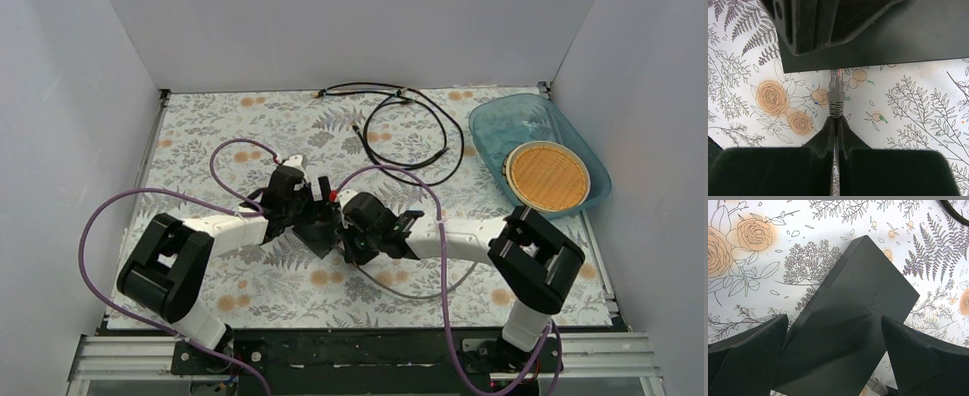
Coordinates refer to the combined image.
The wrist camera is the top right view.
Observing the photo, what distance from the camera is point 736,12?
158 millimetres

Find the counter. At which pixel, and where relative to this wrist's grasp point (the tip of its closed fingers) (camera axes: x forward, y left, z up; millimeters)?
(912, 106), offset (-7, -67, 13)

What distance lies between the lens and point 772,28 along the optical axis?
154 mm

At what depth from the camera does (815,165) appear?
40mm

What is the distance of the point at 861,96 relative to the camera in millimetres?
151

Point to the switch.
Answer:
(912, 41)

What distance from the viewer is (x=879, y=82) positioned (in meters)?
0.143

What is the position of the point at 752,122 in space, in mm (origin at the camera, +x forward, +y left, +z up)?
(190, 103, -27)

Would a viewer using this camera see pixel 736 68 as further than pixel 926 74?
Yes

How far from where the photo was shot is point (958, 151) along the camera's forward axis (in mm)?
142

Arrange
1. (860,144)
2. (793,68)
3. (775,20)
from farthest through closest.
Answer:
1. (793,68)
2. (860,144)
3. (775,20)

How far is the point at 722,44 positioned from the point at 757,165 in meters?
0.192

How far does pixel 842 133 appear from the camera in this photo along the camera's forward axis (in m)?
0.101

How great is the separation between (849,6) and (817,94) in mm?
111

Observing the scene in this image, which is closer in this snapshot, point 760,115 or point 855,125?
point 855,125

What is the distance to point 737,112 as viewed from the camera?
0.192 m

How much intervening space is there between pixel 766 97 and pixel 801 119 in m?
0.046

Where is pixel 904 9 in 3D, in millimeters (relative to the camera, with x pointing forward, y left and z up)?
(102, -42, 58)

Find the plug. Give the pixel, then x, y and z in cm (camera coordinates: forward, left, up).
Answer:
[835,87], at (13.6, 0.3, 1.0)

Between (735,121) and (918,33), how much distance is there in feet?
0.703
